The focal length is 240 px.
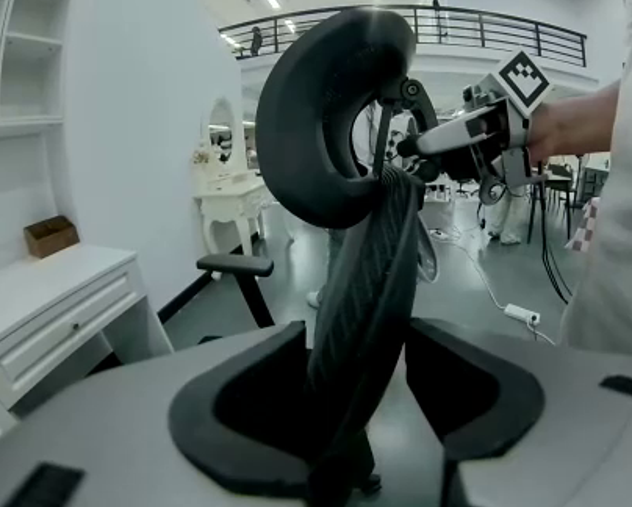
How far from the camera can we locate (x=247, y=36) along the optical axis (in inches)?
152.33

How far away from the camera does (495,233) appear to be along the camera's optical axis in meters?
2.355

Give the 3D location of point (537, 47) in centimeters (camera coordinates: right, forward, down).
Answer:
(416.5, 216.4, -369.7)

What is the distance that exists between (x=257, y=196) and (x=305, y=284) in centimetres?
85.9

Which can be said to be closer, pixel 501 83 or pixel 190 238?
pixel 501 83

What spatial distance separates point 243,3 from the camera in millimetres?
4235

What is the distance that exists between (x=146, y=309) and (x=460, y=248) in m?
2.647

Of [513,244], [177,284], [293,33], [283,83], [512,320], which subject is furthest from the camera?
[293,33]

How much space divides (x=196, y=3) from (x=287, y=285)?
8.381 feet

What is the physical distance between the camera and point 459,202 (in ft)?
12.448

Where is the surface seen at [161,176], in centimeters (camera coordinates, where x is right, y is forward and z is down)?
(-108.4, 146.3, -48.4)

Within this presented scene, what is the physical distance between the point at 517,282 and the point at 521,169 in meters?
1.980

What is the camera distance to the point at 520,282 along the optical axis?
1571 mm

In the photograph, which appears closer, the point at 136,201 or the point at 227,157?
the point at 136,201

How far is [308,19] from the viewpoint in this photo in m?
3.344

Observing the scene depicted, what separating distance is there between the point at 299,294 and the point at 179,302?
92.9 cm

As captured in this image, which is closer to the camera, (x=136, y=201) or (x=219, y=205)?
(x=136, y=201)

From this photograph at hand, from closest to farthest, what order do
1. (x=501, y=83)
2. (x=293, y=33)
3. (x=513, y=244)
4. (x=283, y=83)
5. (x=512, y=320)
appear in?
(x=283, y=83), (x=501, y=83), (x=512, y=320), (x=513, y=244), (x=293, y=33)

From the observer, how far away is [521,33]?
2.168 meters

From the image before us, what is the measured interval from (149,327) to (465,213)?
3.935 m

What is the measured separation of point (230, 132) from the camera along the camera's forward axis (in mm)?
2246

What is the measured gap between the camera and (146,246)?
1.414m

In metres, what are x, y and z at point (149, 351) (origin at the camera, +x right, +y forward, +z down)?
(-0.777, 1.018, 0.484)
